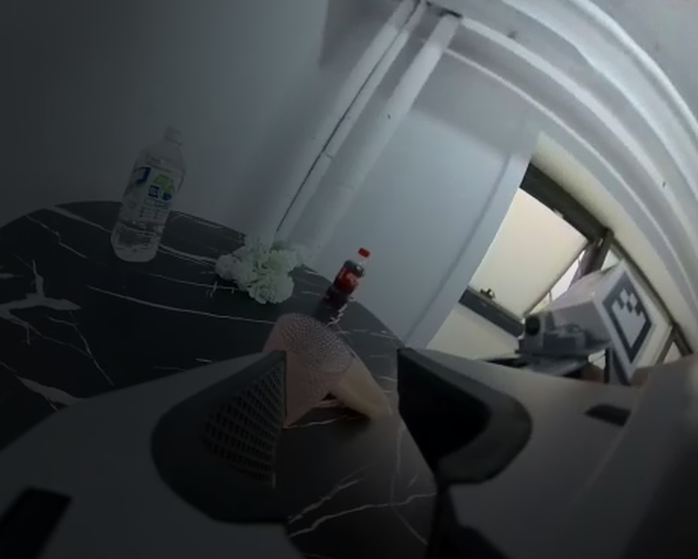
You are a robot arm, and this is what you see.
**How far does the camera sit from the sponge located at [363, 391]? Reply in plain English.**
Approximately 300 millimeters.

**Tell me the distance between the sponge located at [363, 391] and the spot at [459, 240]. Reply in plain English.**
About 855 millimeters, straight-line.

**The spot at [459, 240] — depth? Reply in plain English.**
Close to 947 millimeters.

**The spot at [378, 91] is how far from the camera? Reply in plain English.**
Roughly 695 millimeters.

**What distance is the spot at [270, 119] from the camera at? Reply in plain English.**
Around 805 millimeters.

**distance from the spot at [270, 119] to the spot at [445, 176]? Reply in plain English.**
roughly 813 millimeters

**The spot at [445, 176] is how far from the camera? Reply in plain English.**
Depth: 894 millimeters.

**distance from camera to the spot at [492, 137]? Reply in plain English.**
About 832 millimeters from the camera.

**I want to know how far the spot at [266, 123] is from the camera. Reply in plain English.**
Maybe 801 millimeters.

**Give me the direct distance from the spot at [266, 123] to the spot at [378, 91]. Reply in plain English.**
About 495 millimeters apart.

